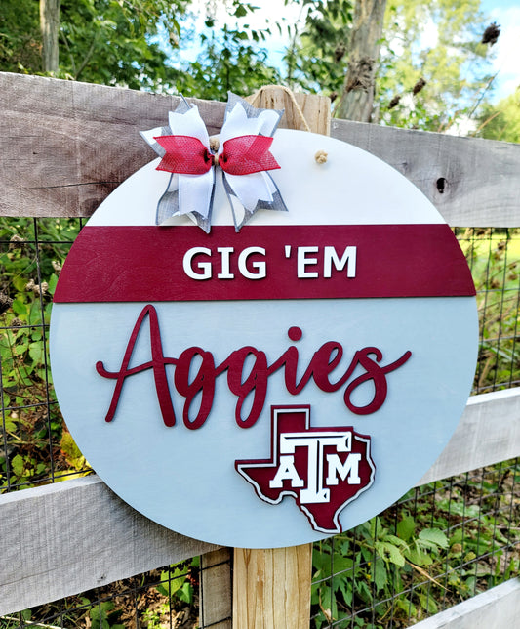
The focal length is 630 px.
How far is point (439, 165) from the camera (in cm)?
83.5
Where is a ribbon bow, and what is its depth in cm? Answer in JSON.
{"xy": [230, 157], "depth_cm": 65.4}
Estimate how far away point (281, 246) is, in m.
0.68
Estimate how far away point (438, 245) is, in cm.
71.8
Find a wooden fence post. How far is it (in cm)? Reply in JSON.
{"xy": [276, 566], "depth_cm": 75.5}
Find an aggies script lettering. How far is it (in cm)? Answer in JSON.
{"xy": [248, 380], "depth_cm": 67.6}
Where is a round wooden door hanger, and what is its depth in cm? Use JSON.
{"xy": [264, 341], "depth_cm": 68.1}
